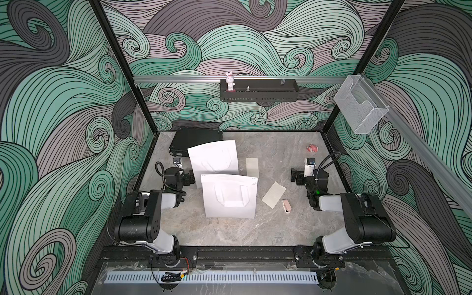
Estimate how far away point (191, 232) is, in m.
0.818
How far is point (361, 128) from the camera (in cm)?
79.9
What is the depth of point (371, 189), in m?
0.874
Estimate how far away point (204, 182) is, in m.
0.736
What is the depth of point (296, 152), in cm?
111.9
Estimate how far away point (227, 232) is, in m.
0.817
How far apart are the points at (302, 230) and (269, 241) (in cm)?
16.7
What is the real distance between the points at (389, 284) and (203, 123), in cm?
118.4
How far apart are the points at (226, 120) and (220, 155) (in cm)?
40.7
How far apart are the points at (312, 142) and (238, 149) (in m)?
0.494
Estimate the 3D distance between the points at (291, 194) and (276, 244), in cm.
26.1
